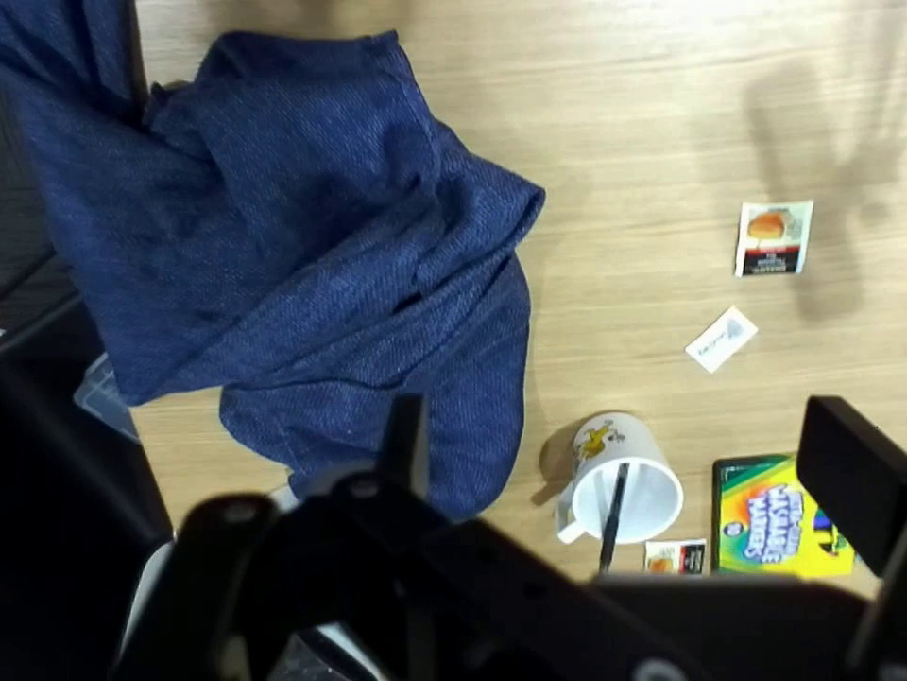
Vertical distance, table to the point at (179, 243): 0.05 metres.
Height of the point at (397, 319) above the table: 0.08 metres.
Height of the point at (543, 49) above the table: 0.00 metres.
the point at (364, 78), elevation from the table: 0.05 metres.
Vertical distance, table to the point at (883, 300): 0.00 metres.
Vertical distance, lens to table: 0.55 metres.
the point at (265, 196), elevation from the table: 0.08 metres.
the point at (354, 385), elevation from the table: 0.07 metres.
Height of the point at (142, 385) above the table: 0.03 metres.
